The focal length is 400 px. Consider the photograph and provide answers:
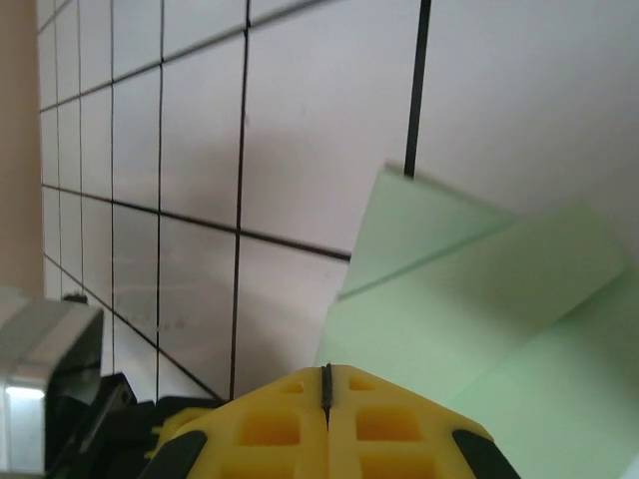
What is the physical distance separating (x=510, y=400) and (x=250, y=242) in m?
0.132

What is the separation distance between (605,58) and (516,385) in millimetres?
86

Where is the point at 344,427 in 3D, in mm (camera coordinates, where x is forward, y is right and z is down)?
(64, 4, 30)

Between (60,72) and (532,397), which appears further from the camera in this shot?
(60,72)

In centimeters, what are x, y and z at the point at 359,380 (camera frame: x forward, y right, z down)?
(8.1, 0.8, 2.8)

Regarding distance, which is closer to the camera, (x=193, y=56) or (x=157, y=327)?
(x=193, y=56)

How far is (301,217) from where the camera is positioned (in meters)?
0.170

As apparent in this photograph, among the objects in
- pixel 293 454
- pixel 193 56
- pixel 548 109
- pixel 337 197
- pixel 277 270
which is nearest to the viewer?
pixel 293 454

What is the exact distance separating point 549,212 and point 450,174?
30 mm

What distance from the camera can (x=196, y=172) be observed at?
0.766 ft

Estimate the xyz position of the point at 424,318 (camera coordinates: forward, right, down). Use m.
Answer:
(0.130, 0.035, 0.025)

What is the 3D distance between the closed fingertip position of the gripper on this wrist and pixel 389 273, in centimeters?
5.6

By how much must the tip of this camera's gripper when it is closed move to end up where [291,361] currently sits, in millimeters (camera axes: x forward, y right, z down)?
(87, -15, 20)

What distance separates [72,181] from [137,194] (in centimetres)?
19.8

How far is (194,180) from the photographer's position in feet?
0.774

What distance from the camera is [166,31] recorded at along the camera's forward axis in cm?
25.2

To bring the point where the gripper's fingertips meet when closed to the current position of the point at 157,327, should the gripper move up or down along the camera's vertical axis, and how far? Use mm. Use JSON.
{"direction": "down", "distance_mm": 27}

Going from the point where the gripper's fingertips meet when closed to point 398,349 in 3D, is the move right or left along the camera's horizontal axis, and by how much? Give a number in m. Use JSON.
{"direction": "right", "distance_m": 0.026}

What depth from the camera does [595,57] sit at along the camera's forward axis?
9.3 cm

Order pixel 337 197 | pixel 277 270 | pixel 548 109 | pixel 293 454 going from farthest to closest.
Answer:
1. pixel 277 270
2. pixel 337 197
3. pixel 548 109
4. pixel 293 454

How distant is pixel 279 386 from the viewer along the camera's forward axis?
7.9 centimetres

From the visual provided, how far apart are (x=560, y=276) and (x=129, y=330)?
0.327 meters

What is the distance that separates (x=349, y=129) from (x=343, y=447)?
4.56 inches

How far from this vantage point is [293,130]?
171mm

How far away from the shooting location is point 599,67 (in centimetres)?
9.3

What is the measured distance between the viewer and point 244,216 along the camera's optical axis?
0.659 feet

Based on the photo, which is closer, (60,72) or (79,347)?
(79,347)
